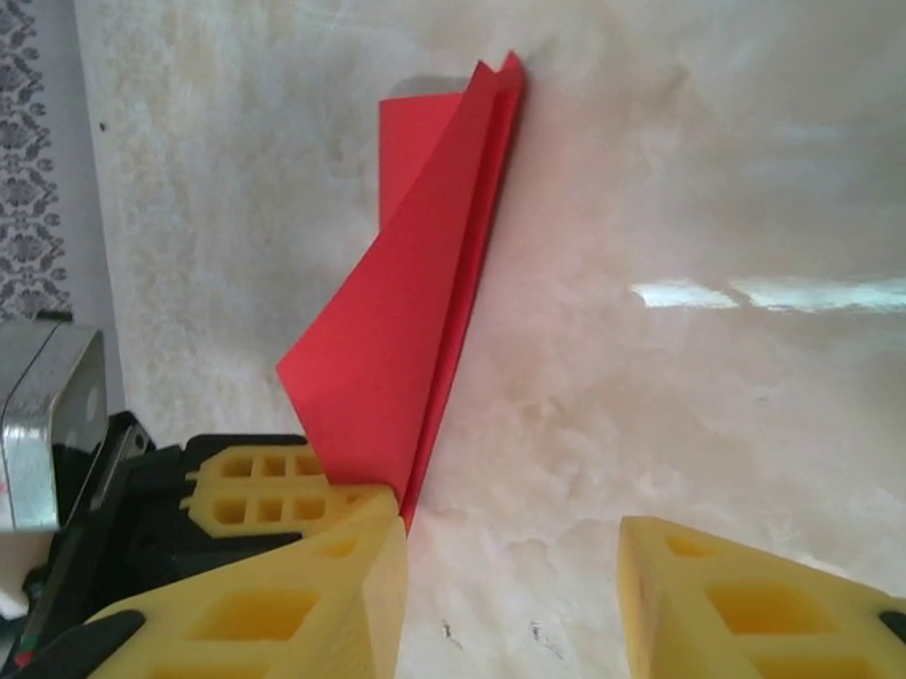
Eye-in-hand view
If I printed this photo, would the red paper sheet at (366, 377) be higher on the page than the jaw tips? Yes
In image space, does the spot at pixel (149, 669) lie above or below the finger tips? Below
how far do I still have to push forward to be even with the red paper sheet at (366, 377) Approximately 7.8 cm
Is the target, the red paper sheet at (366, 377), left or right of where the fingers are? Left
